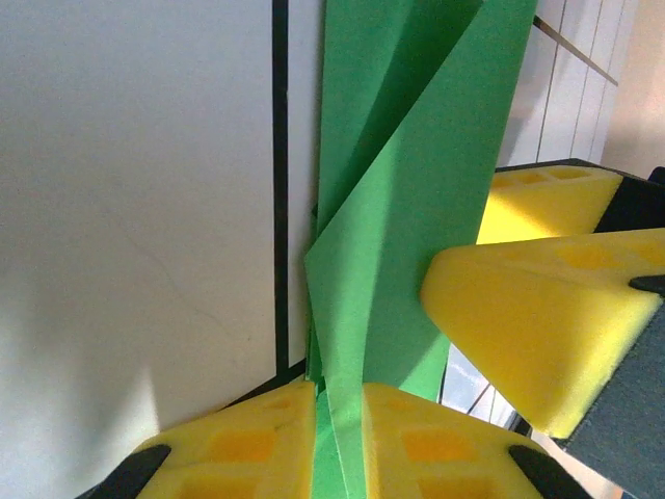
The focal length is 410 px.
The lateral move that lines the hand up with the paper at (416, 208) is 0.7 inches to the right.
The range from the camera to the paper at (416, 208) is 3.7 inches.
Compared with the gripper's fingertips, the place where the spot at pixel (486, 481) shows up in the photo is lower.
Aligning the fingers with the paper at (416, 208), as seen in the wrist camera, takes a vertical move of 1.5 inches up.
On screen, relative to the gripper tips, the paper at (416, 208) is higher.
